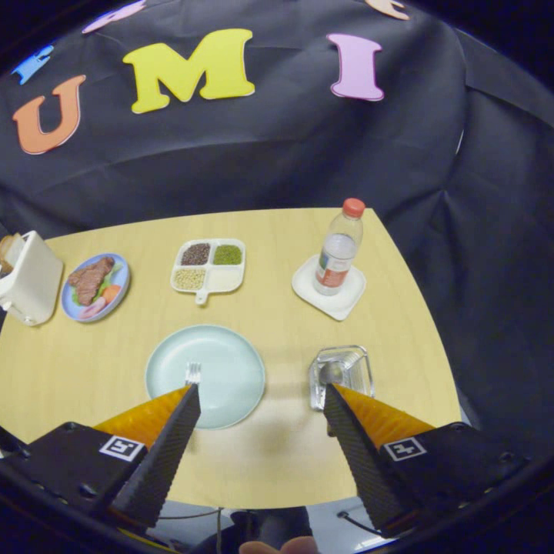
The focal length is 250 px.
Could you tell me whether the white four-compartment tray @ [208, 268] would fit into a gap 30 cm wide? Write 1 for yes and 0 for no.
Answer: 1
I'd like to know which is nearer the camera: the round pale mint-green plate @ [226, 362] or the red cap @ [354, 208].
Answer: The red cap.
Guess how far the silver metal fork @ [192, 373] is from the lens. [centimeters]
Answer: ~36.1 cm.
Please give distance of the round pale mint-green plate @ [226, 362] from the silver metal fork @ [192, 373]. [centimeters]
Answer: ~6.1 cm.
